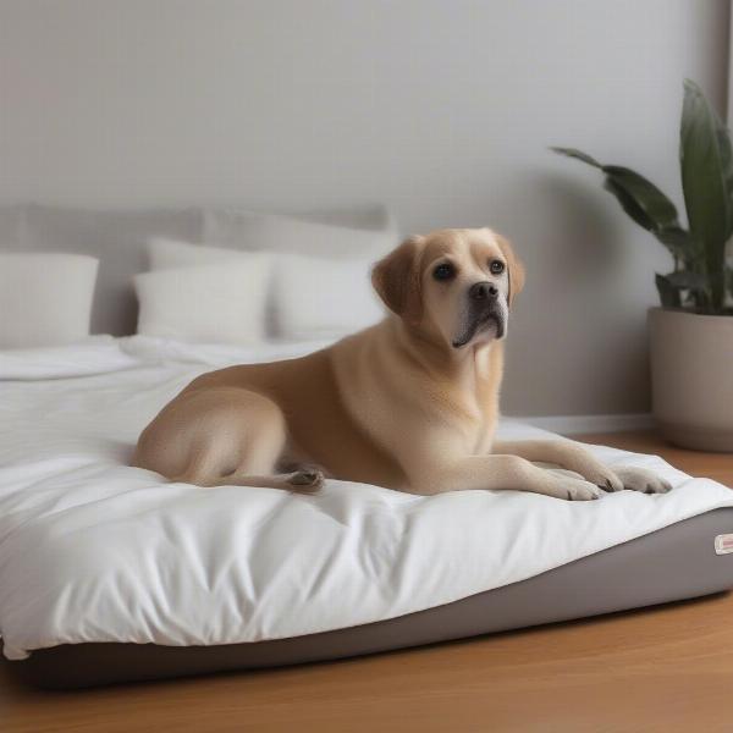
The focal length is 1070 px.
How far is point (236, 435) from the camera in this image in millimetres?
2105

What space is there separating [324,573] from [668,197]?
3.19 metres

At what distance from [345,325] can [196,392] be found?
4.63ft

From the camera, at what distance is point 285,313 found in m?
3.57

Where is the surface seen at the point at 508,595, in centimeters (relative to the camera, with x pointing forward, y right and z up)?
(188, 25, -40)

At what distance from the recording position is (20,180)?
357 centimetres

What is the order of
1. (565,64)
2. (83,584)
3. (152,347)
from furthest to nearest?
(565,64)
(152,347)
(83,584)

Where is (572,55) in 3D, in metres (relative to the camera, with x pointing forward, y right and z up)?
(4.15, 0.80, 1.20)

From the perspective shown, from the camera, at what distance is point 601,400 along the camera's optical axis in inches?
174

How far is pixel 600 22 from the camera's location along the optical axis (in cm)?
417

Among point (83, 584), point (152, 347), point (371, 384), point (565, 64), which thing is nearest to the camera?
point (83, 584)

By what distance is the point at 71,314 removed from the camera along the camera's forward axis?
11.3ft

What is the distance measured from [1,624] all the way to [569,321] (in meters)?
3.04

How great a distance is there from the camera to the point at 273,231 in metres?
3.78

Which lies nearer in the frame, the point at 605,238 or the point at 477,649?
the point at 477,649

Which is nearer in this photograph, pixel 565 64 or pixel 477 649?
pixel 477 649

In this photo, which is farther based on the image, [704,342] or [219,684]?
[704,342]

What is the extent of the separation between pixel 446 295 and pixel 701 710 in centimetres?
89

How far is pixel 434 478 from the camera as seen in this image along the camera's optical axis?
2.09 metres

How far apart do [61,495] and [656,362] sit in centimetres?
275

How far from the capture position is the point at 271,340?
357cm

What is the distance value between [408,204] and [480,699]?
2.60m

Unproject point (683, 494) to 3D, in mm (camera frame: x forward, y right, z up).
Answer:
(2102, 621, -250)
